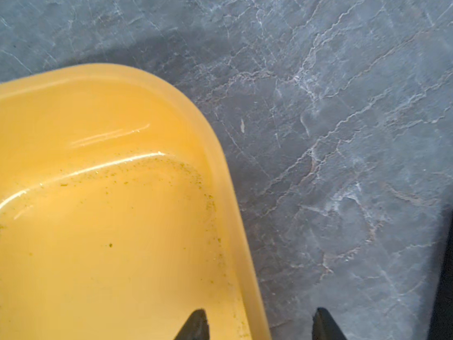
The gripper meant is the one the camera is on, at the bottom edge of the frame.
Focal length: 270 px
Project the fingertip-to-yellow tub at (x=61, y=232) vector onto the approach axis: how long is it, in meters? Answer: Estimated 0.058 m.
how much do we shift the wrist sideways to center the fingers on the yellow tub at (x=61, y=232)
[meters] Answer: Something like 0.112 m to the left.
